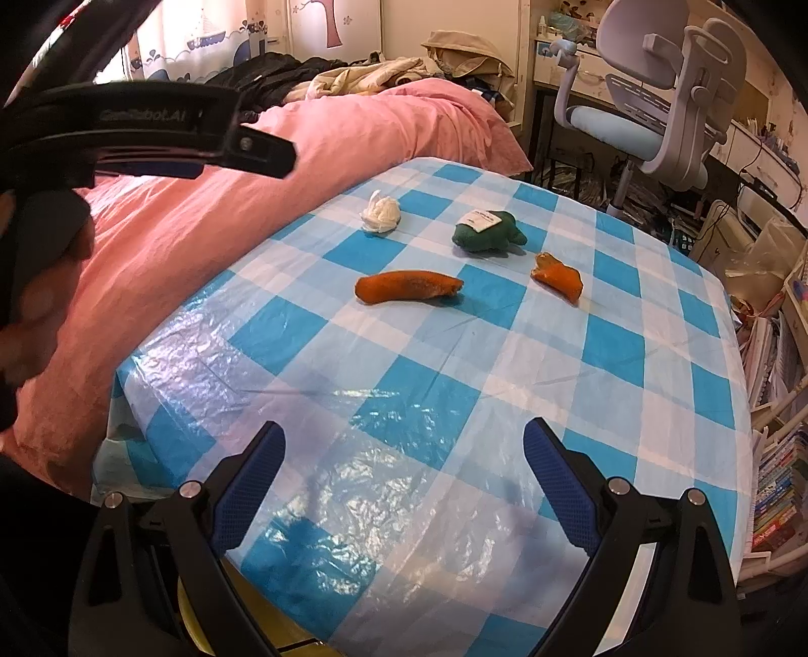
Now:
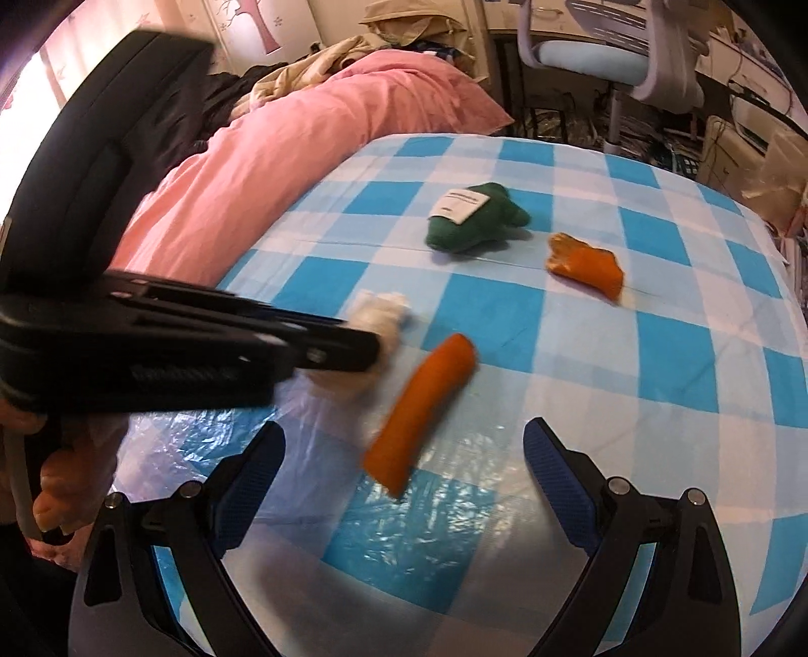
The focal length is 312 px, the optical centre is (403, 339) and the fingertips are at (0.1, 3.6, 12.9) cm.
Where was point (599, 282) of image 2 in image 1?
[564, 288]
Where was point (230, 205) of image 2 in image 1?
[297, 174]
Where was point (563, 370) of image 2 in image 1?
[530, 332]
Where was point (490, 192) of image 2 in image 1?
[503, 217]
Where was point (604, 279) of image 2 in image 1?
[568, 286]
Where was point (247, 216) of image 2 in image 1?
[310, 186]
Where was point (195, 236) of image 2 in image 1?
[265, 188]
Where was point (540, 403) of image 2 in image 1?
[513, 348]
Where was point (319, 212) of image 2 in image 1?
[370, 201]
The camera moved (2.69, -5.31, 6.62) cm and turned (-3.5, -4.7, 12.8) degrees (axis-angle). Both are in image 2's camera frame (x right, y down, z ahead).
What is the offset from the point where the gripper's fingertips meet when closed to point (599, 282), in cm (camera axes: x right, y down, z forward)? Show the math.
Same point in image 1: (564, 288)
Lens distortion: too large to triangulate
Depth by eye ≈ 14.3 cm
Right of the camera ≈ 10.6 cm
Down from the camera ≈ -3.1 cm
Offset = (right, down, depth) - fingertips = (10.6, -3.1, 14.3) - (0.1, 3.6, 12.9) = (10.5, -6.7, 1.4) cm
Between the fingers? no
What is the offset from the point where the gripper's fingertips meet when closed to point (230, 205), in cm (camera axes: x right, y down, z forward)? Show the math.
Same point in image 1: (297, 174)
Lens distortion: too large to triangulate
Depth by eye ≈ 24.5 cm
Right of the camera ≈ -16.7 cm
Down from the camera ≈ -12.9 cm
Offset = (right, down, depth) - fingertips = (-16.7, -12.9, 24.5) - (0.1, 3.6, 12.9) = (-16.8, -16.5, 11.6) cm
Between the fingers? no
